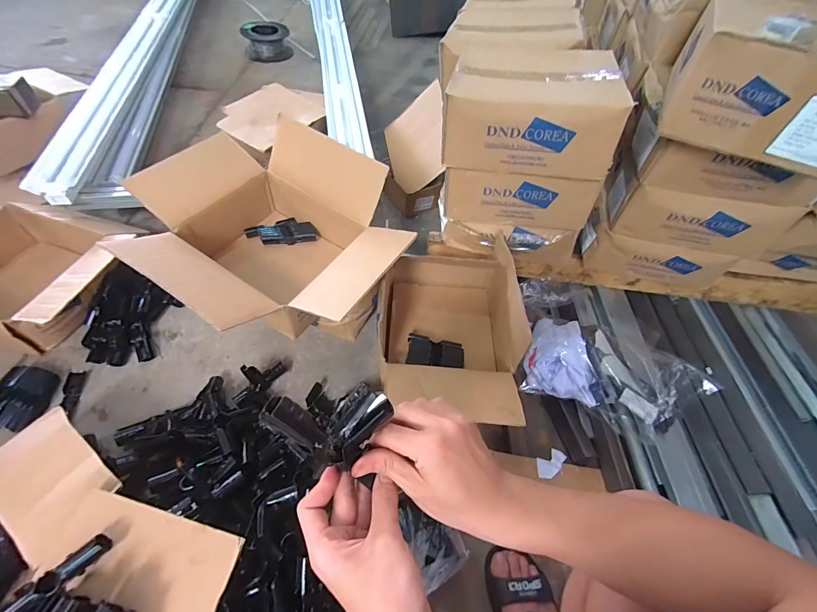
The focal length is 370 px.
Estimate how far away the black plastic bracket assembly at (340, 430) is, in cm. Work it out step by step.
Endpoints: (259, 415), (393, 414)
Actual size: about 11.8 cm
Size in pixels = sqrt((393 - 259)^2 + (415 - 414)^2) = 134 px
Depth = focal length * actual size / size in pixels = 370 * 11.8 / 134 = 32.6 cm
